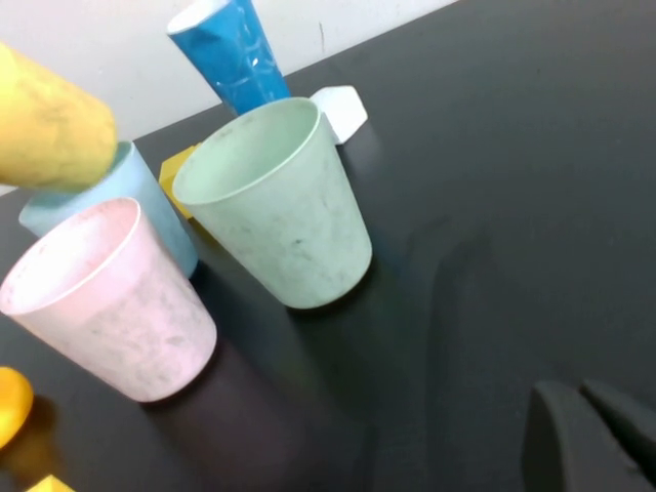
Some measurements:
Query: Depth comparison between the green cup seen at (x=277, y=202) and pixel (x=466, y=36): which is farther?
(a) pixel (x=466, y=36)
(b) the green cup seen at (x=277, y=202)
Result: (a) pixel (x=466, y=36)
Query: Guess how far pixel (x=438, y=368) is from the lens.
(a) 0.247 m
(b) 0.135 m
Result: (a) 0.247 m
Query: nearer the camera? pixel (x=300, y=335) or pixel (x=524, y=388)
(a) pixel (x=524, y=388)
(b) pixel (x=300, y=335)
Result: (a) pixel (x=524, y=388)
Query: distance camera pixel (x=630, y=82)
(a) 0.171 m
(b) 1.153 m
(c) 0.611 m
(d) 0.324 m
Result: (d) 0.324 m
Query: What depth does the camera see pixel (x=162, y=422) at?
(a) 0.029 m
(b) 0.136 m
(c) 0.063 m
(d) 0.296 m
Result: (d) 0.296 m
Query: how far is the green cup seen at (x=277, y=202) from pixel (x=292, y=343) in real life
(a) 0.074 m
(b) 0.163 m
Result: (a) 0.074 m
